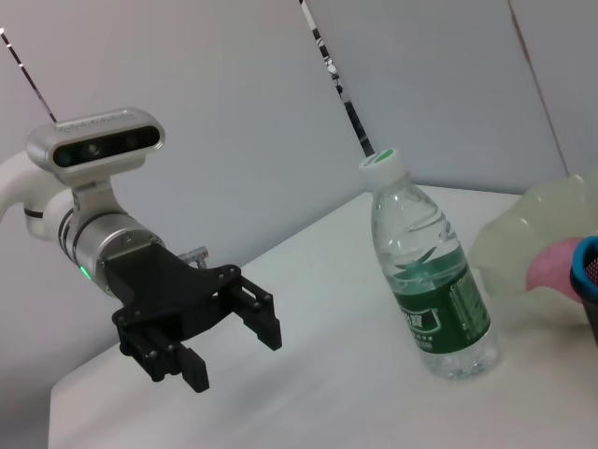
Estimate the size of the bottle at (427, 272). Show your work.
Physical size ≈ 18.2 cm
Edge pixels: (378, 153), (471, 376)
Apparent size = √((471 - 378)² + (376 - 153)²) = 242 px
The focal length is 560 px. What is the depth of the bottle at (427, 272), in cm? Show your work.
Distance from the camera = focal length · physical size / apparent size = 560 · 18.2 / 242 = 42.1 cm
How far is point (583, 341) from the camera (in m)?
0.413
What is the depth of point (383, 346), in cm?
52.2
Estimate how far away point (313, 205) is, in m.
0.968
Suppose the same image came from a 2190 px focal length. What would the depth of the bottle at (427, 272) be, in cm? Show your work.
Distance from the camera = focal length · physical size / apparent size = 2190 · 18.2 / 242 = 164.7 cm
